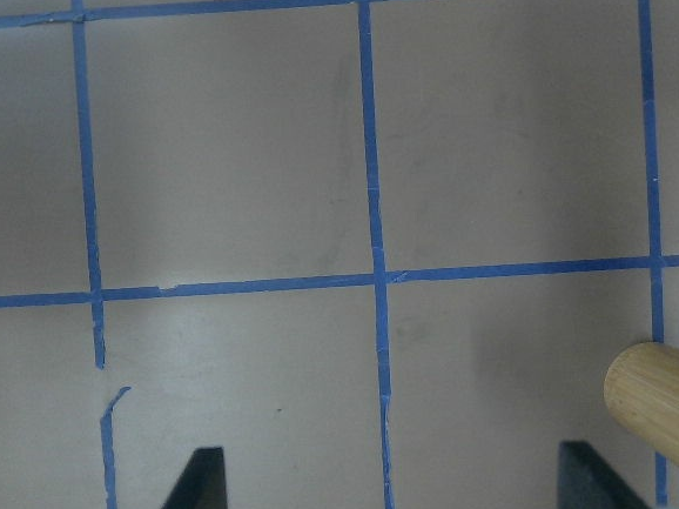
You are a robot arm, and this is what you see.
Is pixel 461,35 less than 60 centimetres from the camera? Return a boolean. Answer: True
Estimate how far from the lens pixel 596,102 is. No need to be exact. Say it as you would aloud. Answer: Forty-six centimetres
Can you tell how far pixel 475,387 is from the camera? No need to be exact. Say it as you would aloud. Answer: Forty-seven centimetres
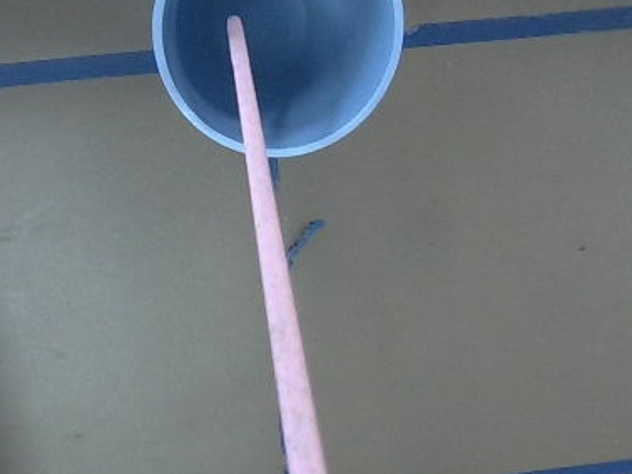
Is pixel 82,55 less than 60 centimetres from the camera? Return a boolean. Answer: True
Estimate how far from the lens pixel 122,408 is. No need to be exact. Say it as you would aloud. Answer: Thirty-eight centimetres
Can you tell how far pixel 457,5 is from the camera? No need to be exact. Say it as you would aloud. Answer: Thirty-five centimetres
